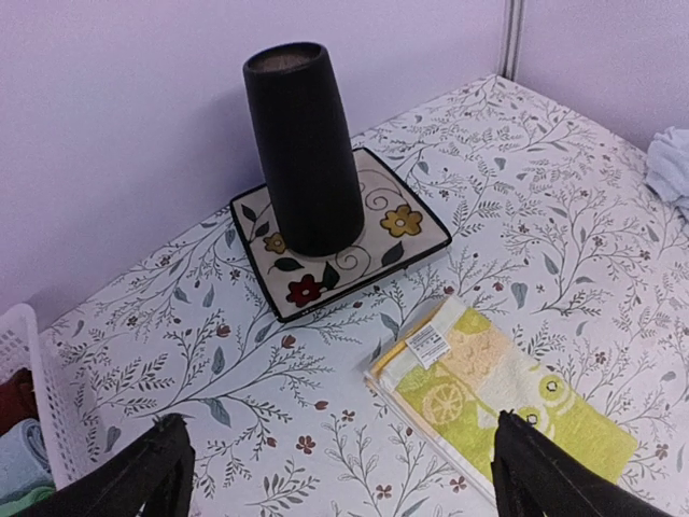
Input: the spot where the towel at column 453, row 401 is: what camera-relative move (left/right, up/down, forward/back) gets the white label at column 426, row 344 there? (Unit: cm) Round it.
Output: 2 centimeters to the right / 5 centimeters down / 3 centimeters back.
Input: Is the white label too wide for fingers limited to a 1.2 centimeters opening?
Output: Yes.
